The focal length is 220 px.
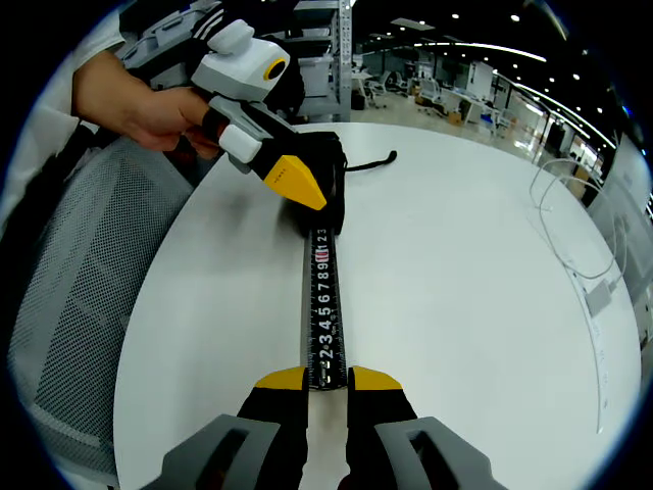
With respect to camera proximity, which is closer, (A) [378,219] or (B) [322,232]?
(B) [322,232]

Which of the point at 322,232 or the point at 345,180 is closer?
the point at 322,232

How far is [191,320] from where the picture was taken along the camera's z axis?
6.19 inches

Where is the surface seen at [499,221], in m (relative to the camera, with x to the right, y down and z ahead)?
(0.240, -0.054, 0.233)

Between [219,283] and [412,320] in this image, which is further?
[219,283]

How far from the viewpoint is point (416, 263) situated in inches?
7.55

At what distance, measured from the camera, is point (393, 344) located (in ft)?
0.480

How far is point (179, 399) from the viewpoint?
0.367 ft

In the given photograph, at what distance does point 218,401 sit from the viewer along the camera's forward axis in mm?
117

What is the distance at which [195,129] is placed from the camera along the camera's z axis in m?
0.155

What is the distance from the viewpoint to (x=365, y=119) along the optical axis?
2645 millimetres

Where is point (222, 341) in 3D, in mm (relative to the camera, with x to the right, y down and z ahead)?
(-84, 65, 147)

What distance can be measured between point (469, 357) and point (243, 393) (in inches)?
6.88

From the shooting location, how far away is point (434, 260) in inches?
7.62

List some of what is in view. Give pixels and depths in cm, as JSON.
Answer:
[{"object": "tape measure", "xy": [330, 164], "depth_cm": 17.3}, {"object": "blade", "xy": [322, 306], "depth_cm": 13.7}]

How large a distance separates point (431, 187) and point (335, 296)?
0.231 m

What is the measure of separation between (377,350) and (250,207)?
215 millimetres

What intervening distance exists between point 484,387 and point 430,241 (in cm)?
15.3
